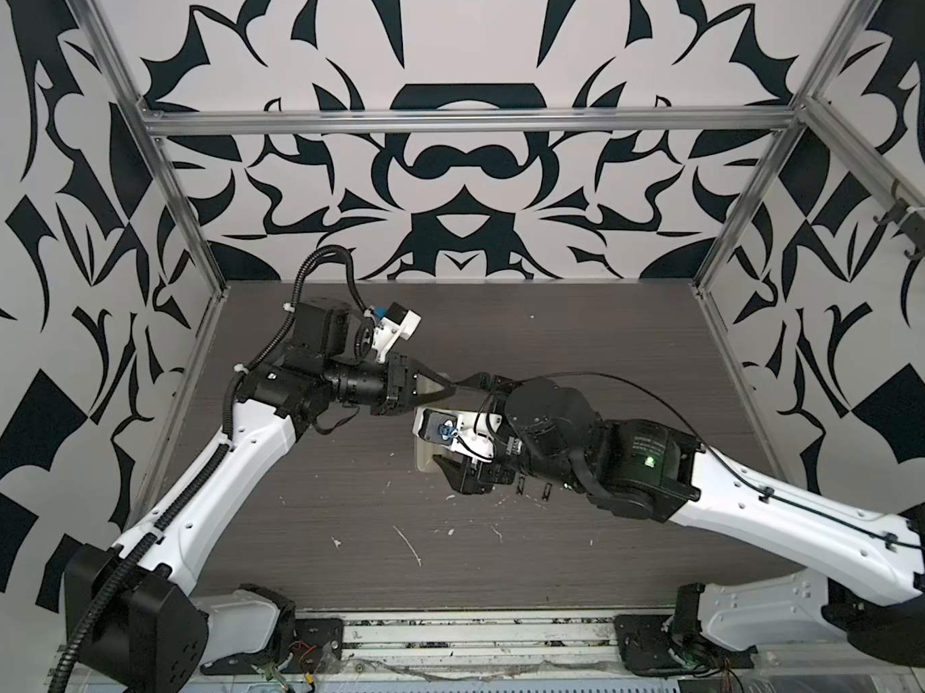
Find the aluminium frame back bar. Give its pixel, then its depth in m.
(162, 123), 0.942 m
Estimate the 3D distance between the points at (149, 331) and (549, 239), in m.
0.864
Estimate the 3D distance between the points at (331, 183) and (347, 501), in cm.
63.8
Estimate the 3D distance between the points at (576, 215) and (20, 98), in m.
0.984
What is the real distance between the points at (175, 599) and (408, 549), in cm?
48.9
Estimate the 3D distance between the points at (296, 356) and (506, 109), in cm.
65.2
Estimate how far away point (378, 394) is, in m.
0.642
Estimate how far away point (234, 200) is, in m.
1.102
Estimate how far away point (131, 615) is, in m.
0.387
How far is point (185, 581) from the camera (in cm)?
42.3
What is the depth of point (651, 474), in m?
0.442
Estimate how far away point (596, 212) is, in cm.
113.5
